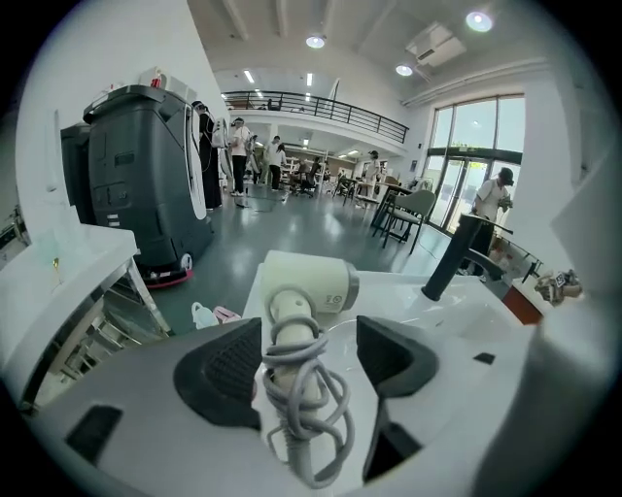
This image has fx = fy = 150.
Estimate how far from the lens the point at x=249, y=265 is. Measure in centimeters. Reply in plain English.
The distance between the lens and the point at x=249, y=265 is 100.2 centimeters.
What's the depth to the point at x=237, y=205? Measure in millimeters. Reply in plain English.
From the lens, the point at x=237, y=205 is about 2224 millimeters away.
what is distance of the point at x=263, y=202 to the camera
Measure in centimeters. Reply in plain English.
The distance from the camera to the point at x=263, y=202 is 270.5 centimeters.
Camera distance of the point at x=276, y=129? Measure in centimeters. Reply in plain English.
The z-distance from the camera to the point at x=276, y=129 is 432.8 centimeters.
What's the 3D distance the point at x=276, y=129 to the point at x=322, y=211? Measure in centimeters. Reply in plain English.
A string stretched from the point at x=276, y=129 to the point at x=322, y=211 would measure 405.0 centimeters.
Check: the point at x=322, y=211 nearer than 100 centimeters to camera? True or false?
false
